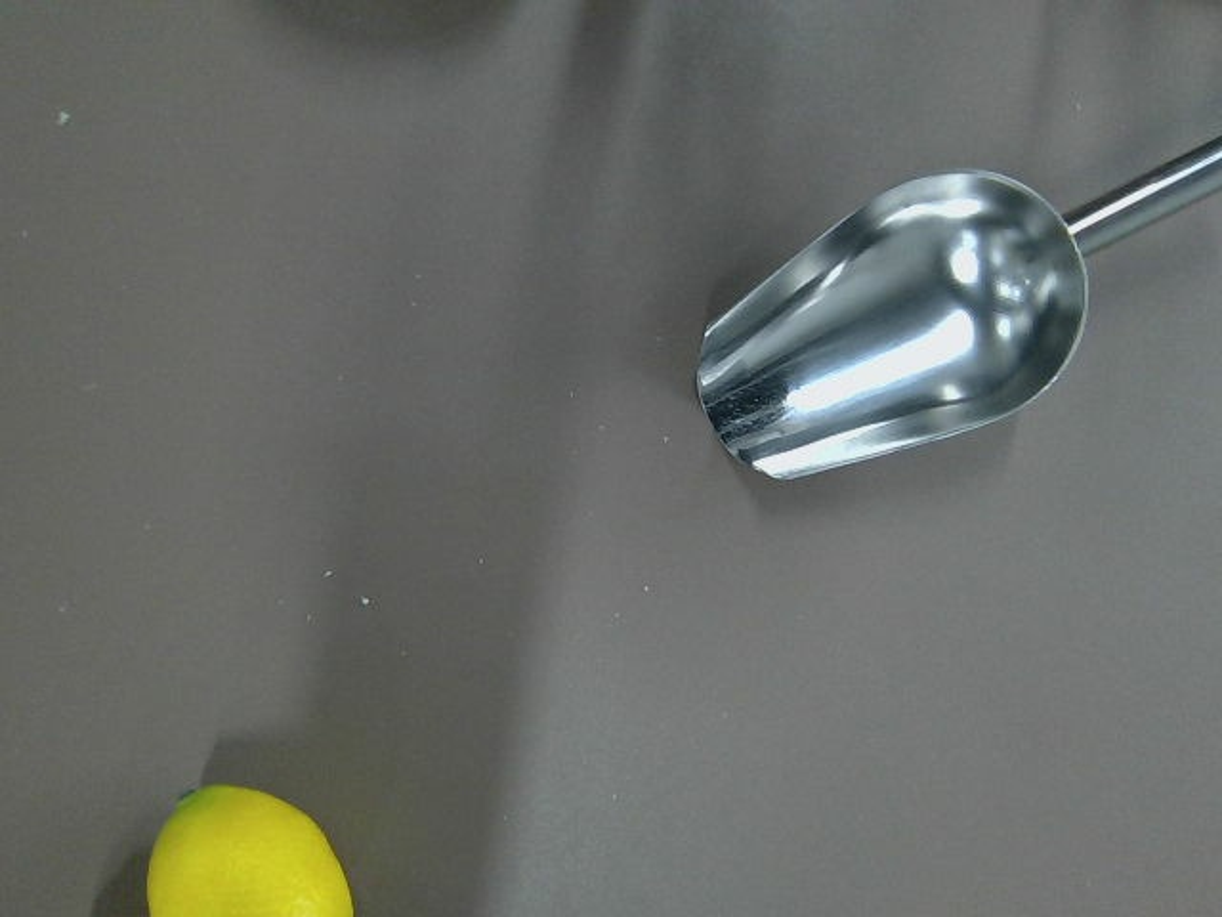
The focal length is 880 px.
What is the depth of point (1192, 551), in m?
0.36
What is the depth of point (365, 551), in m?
0.37
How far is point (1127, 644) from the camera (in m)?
0.36
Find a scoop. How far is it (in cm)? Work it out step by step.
Position in the image: (930, 314)
Edges: (932, 176), (1005, 415)
Apparent size = sqrt((1005 - 932)^2 + (415 - 176)^2) = 250 px
Real size: about 9.5 cm
Depth = focal length * real size / apparent size = 880 * 9.5 / 250 = 33.4 cm
